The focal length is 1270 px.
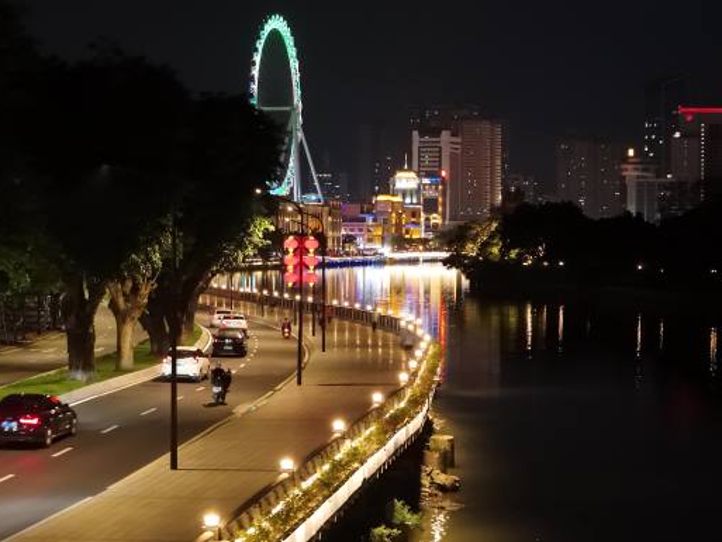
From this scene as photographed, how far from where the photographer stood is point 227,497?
26718 mm

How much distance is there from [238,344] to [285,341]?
12.4 meters

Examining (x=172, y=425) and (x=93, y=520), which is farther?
(x=172, y=425)

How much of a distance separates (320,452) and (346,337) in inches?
1945

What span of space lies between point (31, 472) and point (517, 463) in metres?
20.5

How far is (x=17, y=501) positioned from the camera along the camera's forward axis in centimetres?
2651

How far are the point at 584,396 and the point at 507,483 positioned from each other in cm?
2536

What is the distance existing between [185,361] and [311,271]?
57.7ft

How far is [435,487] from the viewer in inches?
1553

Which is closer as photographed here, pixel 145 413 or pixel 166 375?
pixel 145 413

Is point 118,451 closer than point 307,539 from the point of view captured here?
No

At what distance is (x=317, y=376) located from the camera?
5413cm

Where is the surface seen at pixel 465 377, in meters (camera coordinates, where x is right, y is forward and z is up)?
(5.94, 72.37, -6.10)

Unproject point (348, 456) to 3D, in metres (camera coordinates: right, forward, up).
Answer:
(-0.30, 29.69, -4.36)

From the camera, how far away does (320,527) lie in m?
24.9

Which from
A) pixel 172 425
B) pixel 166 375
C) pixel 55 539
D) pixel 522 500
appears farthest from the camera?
pixel 166 375

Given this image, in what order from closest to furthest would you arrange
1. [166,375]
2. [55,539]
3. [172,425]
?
[55,539]
[172,425]
[166,375]

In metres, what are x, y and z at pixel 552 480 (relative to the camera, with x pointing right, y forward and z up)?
(6.49, 43.10, -7.12)

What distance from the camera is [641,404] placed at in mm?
64396

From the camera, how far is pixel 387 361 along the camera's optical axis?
6288cm

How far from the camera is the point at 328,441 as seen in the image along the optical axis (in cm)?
3446

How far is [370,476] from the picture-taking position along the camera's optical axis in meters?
31.6

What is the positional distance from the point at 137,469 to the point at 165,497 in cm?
425
